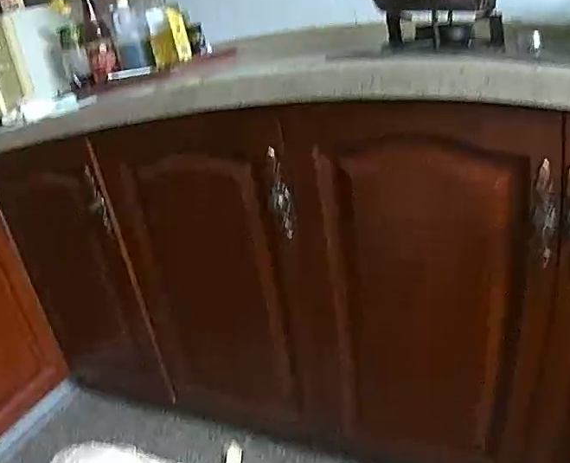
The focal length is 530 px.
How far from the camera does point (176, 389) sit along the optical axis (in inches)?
47.90

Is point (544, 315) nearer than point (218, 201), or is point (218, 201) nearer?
point (544, 315)

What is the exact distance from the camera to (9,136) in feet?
3.485

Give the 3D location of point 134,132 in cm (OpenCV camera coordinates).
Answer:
(-26.0, -18.8, 92.8)

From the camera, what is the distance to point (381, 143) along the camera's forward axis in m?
0.744

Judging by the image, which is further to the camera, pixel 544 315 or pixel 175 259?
pixel 175 259

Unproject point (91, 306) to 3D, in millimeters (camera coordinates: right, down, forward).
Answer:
(-465, 169, 1215)

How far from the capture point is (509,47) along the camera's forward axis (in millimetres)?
787

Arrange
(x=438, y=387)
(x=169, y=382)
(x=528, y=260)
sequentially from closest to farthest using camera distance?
1. (x=528, y=260)
2. (x=438, y=387)
3. (x=169, y=382)

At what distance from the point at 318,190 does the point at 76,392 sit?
3.429 feet

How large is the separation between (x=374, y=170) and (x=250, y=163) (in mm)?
204

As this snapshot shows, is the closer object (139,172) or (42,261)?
(139,172)

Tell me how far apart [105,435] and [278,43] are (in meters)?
1.107

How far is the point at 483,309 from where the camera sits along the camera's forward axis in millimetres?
766

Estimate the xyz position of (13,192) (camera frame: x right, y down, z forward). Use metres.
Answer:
(-0.629, -0.126, 1.153)

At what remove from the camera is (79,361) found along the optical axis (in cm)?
137.2

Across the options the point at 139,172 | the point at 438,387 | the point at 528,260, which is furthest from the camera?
the point at 139,172

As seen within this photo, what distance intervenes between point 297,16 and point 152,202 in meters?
0.649

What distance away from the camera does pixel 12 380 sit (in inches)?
48.82

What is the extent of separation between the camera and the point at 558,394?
0.749m

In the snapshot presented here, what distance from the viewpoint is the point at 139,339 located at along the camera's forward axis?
1.191m

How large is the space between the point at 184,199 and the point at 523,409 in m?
0.688

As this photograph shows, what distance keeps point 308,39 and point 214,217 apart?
1.948 ft
